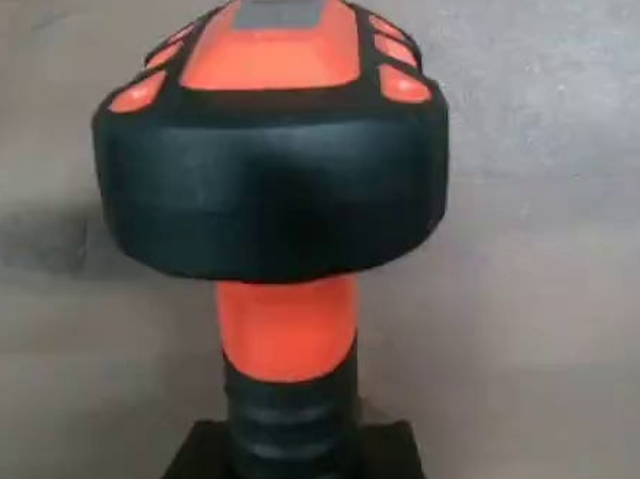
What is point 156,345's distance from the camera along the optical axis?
0.19 meters

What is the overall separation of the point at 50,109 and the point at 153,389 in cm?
9.9

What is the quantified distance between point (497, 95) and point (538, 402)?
0.10 metres

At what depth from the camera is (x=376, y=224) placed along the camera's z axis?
0.08m

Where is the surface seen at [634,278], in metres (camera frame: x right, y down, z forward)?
(0.103, 0.013, 0.179)

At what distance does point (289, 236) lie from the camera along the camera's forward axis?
0.08 meters

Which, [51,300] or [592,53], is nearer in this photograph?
[592,53]

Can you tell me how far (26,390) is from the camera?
200 mm

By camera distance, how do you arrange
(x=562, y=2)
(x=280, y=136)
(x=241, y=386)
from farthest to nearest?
(x=562, y=2), (x=241, y=386), (x=280, y=136)

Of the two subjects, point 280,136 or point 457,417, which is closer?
point 280,136

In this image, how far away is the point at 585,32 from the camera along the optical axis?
0.560ft

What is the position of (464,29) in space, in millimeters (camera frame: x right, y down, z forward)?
(44, -64, 173)

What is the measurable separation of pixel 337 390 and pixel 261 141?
5.1 centimetres

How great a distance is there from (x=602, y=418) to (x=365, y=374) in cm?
8.3

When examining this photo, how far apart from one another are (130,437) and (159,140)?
0.16m

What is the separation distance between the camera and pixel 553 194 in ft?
0.58

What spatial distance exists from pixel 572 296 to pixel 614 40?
0.263 ft

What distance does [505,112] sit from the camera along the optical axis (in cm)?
17.6

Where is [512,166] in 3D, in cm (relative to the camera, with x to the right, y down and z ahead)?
(6.1, -2.3, 17.8)

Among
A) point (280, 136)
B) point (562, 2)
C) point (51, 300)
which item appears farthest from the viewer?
point (51, 300)

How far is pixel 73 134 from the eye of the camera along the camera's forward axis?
7.35 inches

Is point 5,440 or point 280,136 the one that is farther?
point 5,440

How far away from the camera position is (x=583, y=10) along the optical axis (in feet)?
0.56
